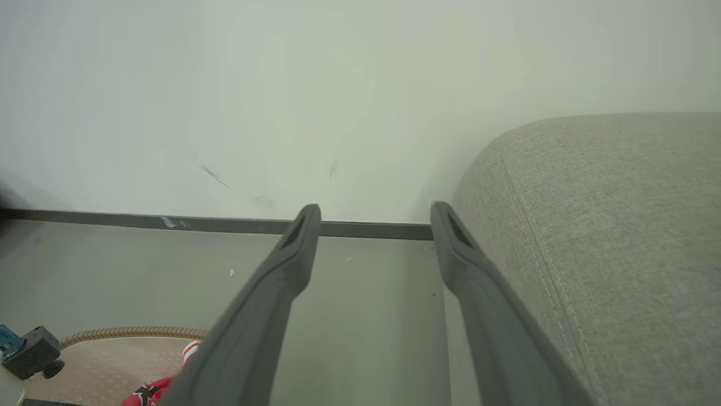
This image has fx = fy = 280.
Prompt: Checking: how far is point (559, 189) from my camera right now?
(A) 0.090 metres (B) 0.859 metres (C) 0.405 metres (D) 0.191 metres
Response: D

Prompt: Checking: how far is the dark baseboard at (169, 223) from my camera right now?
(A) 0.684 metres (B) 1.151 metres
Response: A

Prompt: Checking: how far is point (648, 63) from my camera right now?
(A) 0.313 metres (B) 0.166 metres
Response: A

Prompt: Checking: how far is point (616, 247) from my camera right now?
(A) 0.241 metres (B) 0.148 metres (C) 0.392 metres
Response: B

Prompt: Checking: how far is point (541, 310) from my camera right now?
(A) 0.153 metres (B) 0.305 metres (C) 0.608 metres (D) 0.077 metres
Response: A

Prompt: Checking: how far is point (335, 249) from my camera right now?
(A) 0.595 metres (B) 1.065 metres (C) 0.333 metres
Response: A

